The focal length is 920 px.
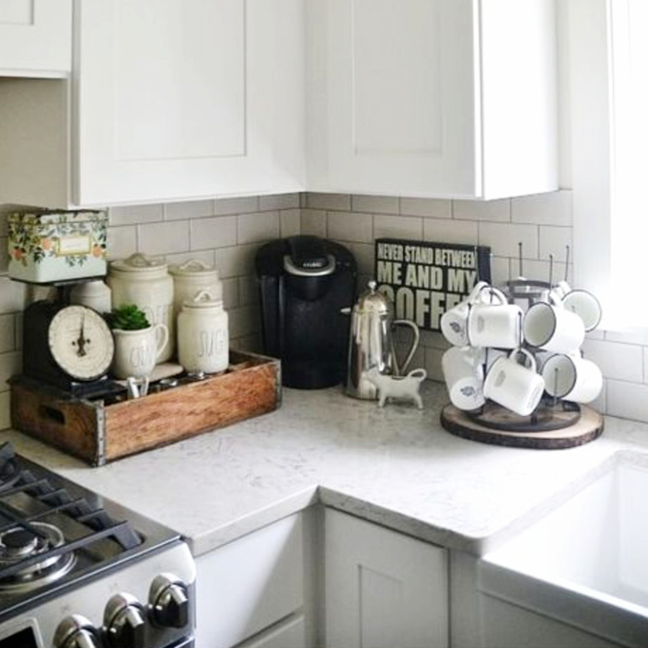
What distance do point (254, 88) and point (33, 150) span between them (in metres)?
0.47

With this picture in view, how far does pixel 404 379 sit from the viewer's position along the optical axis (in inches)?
81.0

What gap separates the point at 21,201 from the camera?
5.80 ft

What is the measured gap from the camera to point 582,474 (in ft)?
5.51

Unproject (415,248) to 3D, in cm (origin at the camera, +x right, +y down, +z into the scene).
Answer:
(22, -18, 222)

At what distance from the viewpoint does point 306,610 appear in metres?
1.66

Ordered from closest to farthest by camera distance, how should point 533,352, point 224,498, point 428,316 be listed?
point 224,498 < point 533,352 < point 428,316

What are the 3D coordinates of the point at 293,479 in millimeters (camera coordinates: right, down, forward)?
(-55, 280, 1663)

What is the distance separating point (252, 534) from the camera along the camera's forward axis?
1544 millimetres

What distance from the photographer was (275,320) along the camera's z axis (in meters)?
2.23

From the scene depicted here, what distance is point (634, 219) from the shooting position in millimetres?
1958

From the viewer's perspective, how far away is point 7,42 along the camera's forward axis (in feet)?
4.95

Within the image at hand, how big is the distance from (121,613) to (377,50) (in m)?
1.20

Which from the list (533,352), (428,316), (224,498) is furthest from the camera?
(428,316)

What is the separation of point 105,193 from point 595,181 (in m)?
1.01

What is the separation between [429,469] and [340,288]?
0.67 metres

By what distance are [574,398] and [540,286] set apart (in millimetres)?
257

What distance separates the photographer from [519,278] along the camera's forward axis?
2074mm

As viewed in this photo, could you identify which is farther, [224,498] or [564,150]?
[564,150]

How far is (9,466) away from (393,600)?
723 mm

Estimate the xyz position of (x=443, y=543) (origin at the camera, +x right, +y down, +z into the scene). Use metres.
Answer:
(0.19, 0.35, 1.47)
